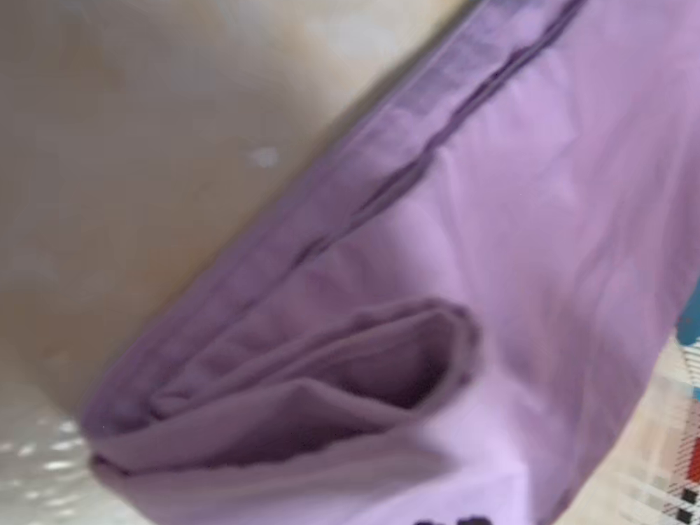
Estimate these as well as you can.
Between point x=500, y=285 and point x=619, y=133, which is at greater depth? point x=619, y=133
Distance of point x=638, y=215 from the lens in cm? 22.5
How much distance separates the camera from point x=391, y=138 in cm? 13.2
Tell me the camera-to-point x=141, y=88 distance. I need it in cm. 10.3
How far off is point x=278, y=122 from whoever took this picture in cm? 12.1
